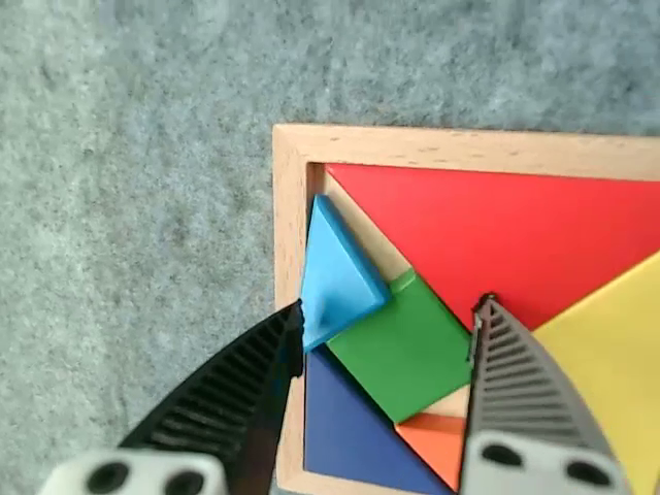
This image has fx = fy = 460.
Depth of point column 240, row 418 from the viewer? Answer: approx. 8.8 cm
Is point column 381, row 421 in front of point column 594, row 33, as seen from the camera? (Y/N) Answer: N
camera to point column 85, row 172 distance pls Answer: approx. 15.0 cm
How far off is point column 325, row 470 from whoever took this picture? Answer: approx. 15.3 cm
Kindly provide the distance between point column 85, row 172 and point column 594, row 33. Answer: approx. 14.8 cm
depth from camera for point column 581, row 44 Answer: approx. 10.9 cm
